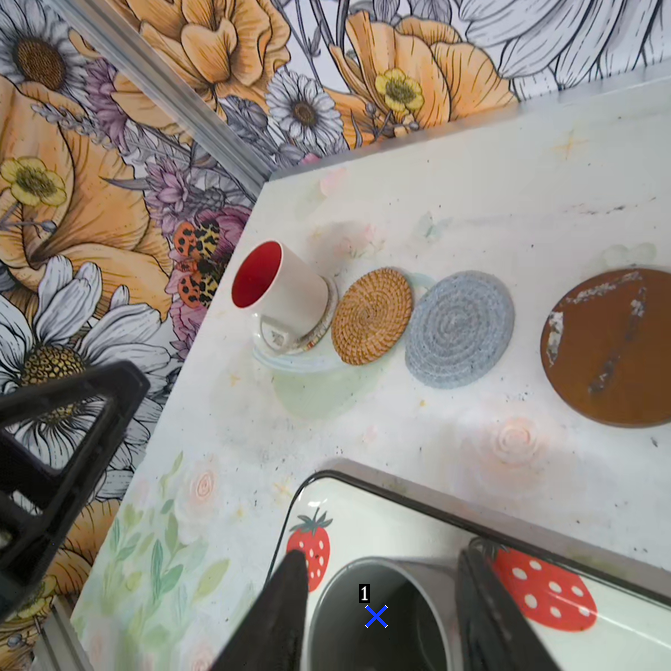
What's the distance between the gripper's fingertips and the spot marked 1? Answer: About 6.9 inches.
